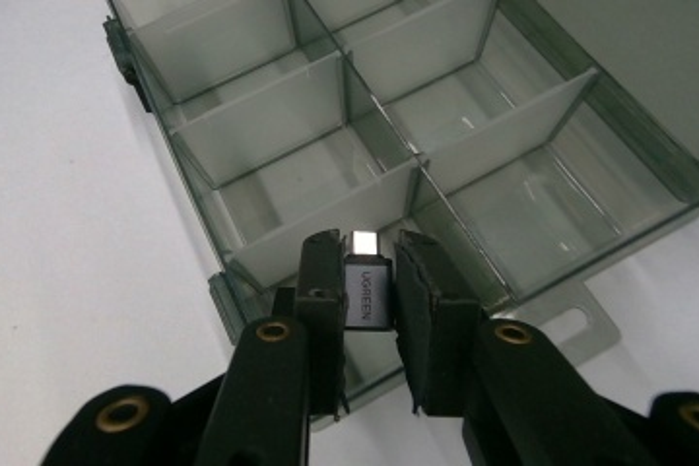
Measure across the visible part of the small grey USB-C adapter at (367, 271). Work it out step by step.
True size ≈ 2.2 cm
Edge pixels: (367, 232), (367, 329)
Size in the image = 329 - 232 = 97 px
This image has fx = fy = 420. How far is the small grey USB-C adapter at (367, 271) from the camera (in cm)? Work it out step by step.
Distance = focal length × true size / size in the image = 420 × 2.2 / 97 = 9.5 cm
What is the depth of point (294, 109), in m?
0.153
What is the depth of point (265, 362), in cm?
6.2
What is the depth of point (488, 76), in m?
0.177
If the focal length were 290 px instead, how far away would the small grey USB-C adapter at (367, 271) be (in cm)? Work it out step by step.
Distance = focal length × true size / size in the image = 290 × 2.2 / 97 = 6.6 cm
